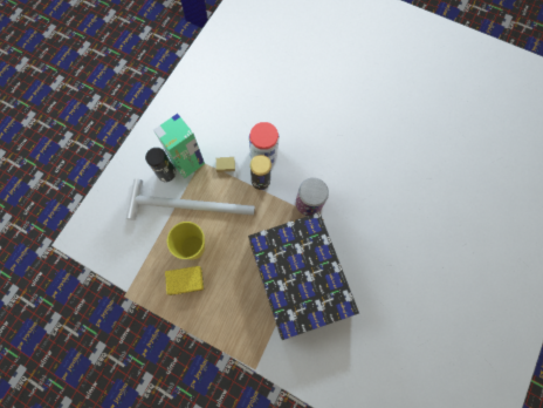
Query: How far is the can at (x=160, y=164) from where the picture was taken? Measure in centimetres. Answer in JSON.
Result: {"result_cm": 101.1}
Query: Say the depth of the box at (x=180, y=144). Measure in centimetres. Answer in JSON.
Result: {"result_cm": 95.7}
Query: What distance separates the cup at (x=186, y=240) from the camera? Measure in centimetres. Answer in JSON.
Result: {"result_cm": 109.1}
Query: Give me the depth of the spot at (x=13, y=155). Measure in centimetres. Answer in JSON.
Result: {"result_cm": 208.1}
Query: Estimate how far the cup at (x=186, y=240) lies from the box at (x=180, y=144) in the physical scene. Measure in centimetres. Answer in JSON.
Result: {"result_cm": 27.1}
